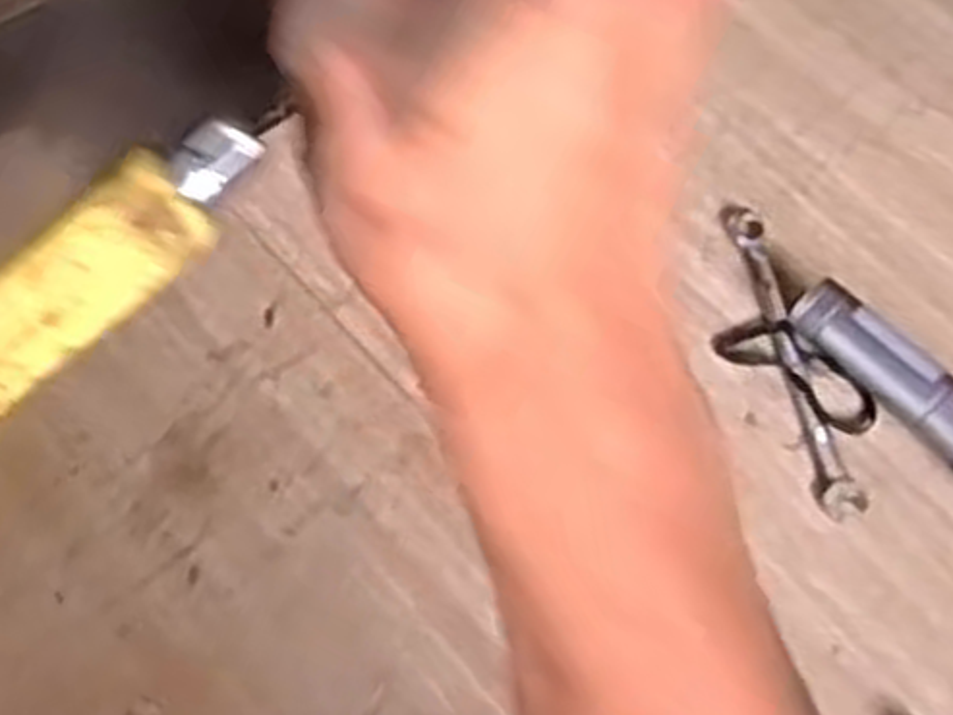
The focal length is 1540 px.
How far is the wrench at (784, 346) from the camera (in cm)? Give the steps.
Opposite edges: (729, 203), (845, 520)
Physical size parallel to the image plane ≈ 15.6 cm
Size in pixels = √((845 - 729)² + (520 - 203)²) = 338 px
Depth = focal length · physical size / size in pixels = 1540 · 15.6 / 338 = 71.1 cm
